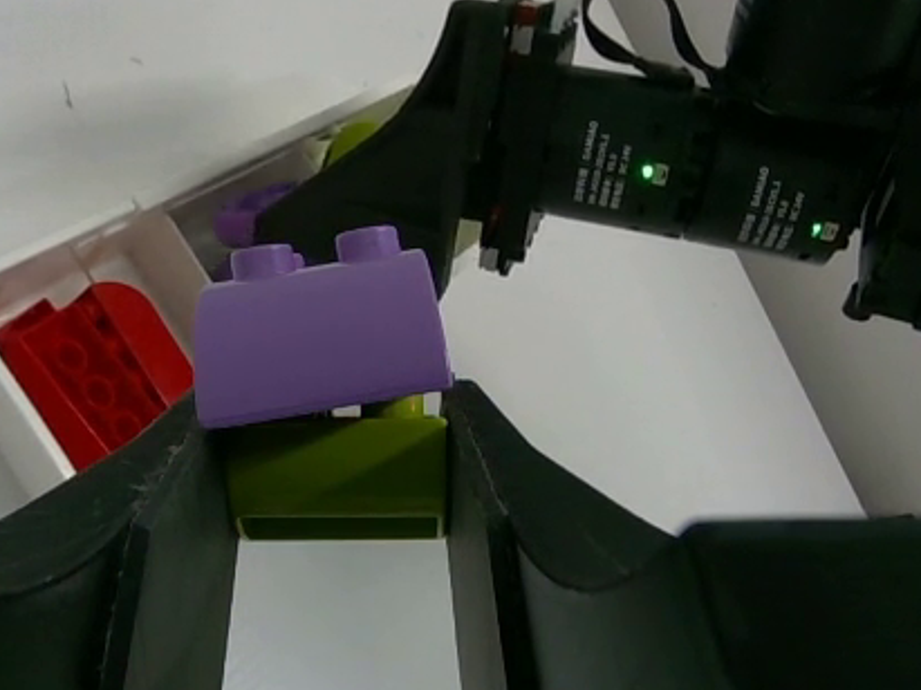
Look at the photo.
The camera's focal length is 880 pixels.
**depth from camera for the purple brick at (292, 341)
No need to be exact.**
Approximately 11 centimeters.

